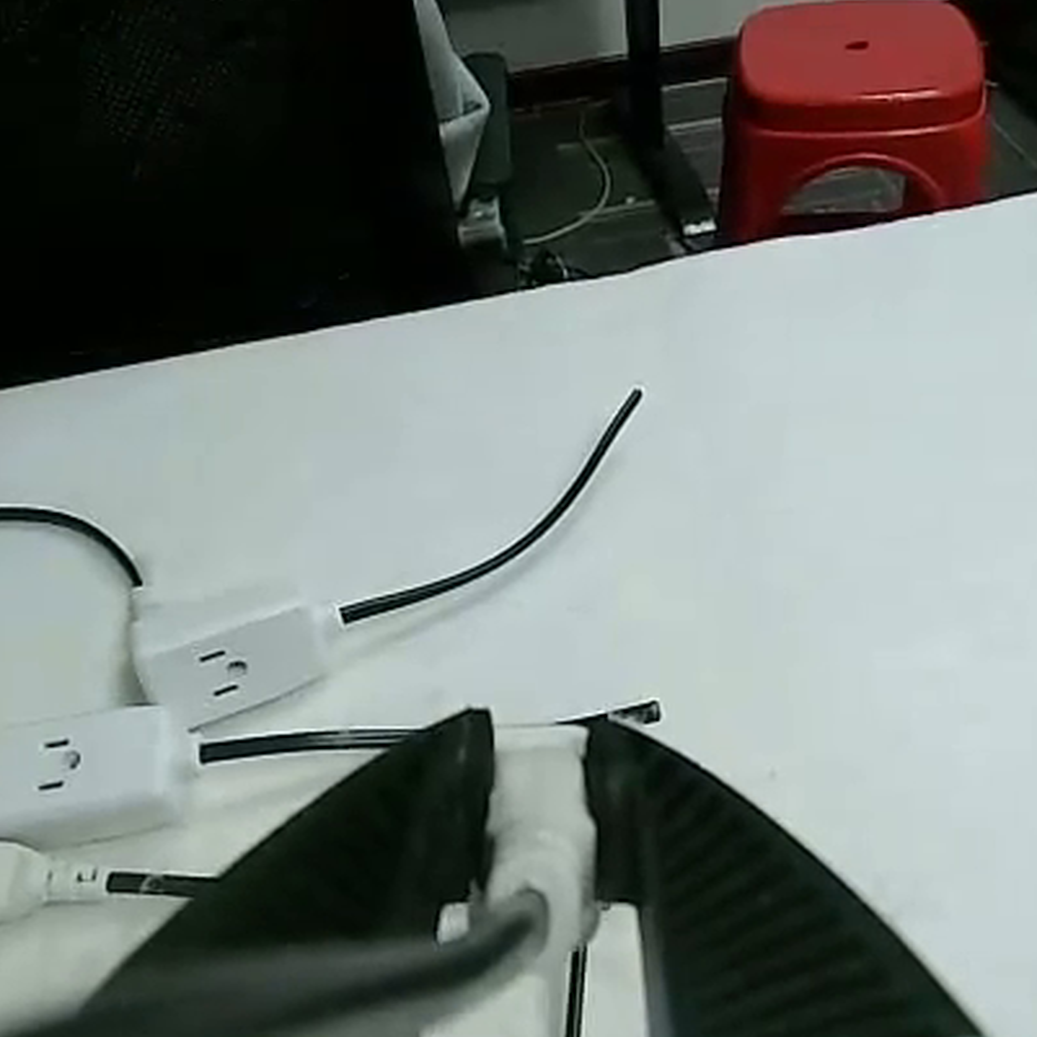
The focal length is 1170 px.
Measured end to end, the plug @ x=218, y=655 is approximately 5.3 cm.
The plug @ x=218, y=655 is roughly 3.5 cm across.
Measured in 3D, the distance from the red stool @ x=844, y=86 to the plug @ x=218, y=655 is 113.0 cm.
